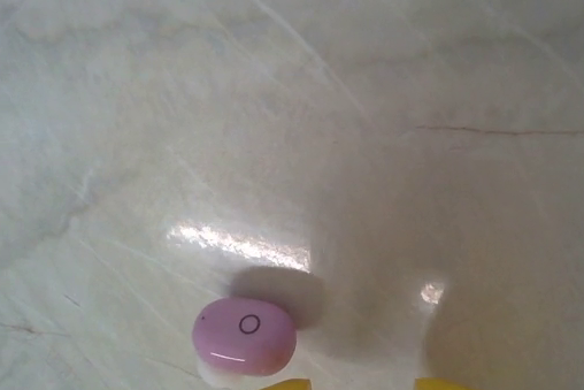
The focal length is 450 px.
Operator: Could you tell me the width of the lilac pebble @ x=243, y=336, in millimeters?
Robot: 15
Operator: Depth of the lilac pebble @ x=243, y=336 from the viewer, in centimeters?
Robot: 9.2
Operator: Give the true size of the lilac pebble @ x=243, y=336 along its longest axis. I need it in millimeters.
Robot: 22
